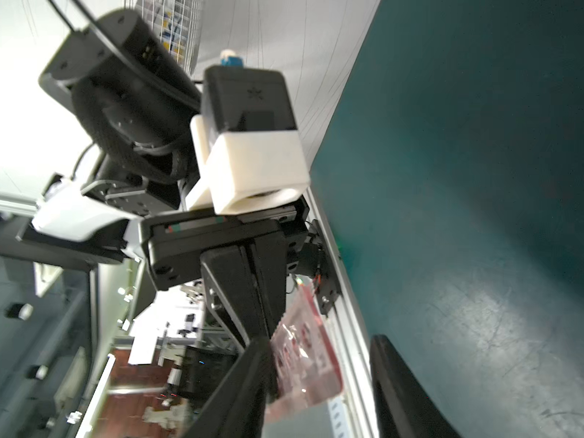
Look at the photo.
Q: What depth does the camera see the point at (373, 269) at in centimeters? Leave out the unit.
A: 34.1
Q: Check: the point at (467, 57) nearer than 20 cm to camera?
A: No.
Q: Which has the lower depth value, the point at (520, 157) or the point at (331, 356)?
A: point at (331, 356)
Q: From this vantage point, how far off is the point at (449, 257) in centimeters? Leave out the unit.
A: 24.1
